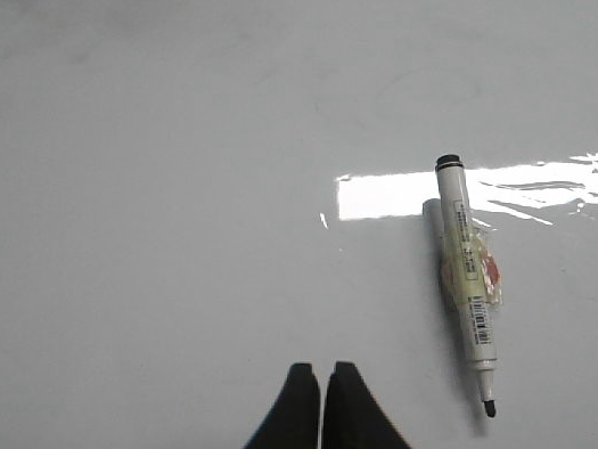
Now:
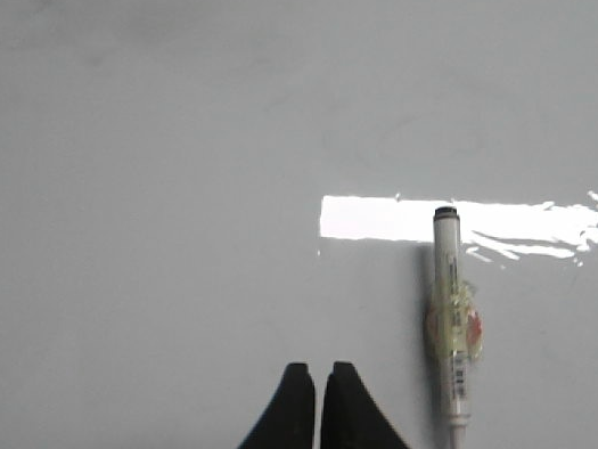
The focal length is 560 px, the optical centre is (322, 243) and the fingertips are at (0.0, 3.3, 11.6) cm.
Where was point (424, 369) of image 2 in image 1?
[444, 320]
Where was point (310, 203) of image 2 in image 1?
[313, 176]
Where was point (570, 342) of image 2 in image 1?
[595, 278]
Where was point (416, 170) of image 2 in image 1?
[416, 127]
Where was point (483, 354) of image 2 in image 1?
[503, 298]
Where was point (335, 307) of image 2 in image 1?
[348, 272]
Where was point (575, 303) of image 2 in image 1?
[597, 240]
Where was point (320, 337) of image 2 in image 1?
[336, 304]
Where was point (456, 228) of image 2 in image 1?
[460, 176]
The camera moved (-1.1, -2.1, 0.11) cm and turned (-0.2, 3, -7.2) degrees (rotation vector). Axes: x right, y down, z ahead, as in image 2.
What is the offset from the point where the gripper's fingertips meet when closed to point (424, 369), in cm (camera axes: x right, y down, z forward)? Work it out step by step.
In image 1: (444, 320)
Lens distortion: small
Corrected for the turn = (444, 320) rotated by (0.2, -3, 7.2) degrees = (403, 330)
Parallax in y = 330 - 369 = -39 px
Pixels from centre = 330 - 243 = 87 px
Depth = (focal length * move down - pixels from centre * move ahead) / parallax = (560 * (-2.1) - 87 * 0.11) / (-39) = (-1176 - 9.57) / (-39) = -1185.57 / (-39) = 30.4 cm
Right of the camera = (x - centre x) * depth / focal length = (424 - 322) * 30.4 / 560 = 5.5 cm
Down from the camera = (y - centre y) * depth / focal length = (369 - 243) * 30.4 / 560 = 6.8 cm
Offset = (right, down, depth) - fingertips = (5.5, 6.8, 30.4) - (0.0, 3.3, 11.6) = (5.5, 3.5, 18.8) cm
Is that point where the fingertips would close? no
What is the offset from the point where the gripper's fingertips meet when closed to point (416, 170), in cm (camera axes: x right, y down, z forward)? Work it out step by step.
In image 1: (416, 127)
Lens distortion: small
Corrected for the turn = (416, 127) rotated by (0.2, -3, 7.2) degrees = (400, 137)
Parallax in y = 137 - 170 = -33 px
Pixels from centre = 137 - 243 = -106 px
Depth = (focal length * move down - pixels from centre * move ahead) / parallax = (560 * (-2.1) - (-106) * 0.11) / (-33) = (-1176 - (-11.66)) / (-33) = -1164.34 / (-33) = 35.3 cm
Right of the camera = (x - centre x) * depth / focal length = (416 - 322) * 35.3 / 560 = 5.9 cm
Down from the camera = (y - centre y) * depth / focal length = (170 - 243) * 35.3 / 560 = -4.6 cm
Offset = (right, down, depth) - fingertips = (5.9, -4.6, 35.3) - (0.0, 3.3, 11.6) = (5.9, -7.9, 23.7) cm
Is that point where the fingertips would close? no
